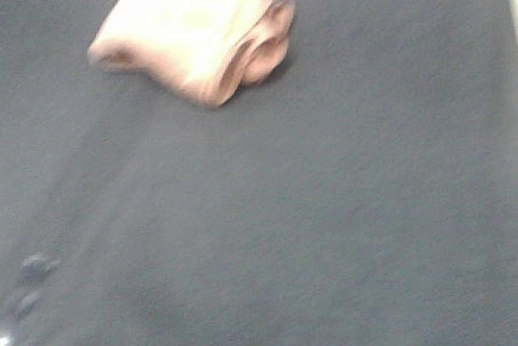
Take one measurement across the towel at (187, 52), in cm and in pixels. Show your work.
Actual span ~ 18.6 cm
Edge pixels: (88, 52), (286, 52)
Apparent span = 286 - 88 = 198 px
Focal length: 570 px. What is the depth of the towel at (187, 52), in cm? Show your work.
Distance from the camera = focal length * actual span / apparent span = 570 * 18.6 / 198 = 53.5 cm
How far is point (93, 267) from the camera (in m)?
0.410
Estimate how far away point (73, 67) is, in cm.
53.1
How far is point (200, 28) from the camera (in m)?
0.503
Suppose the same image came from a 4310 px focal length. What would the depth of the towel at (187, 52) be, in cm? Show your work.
Distance from the camera = focal length * actual span / apparent span = 4310 * 18.6 / 198 = 404.9 cm
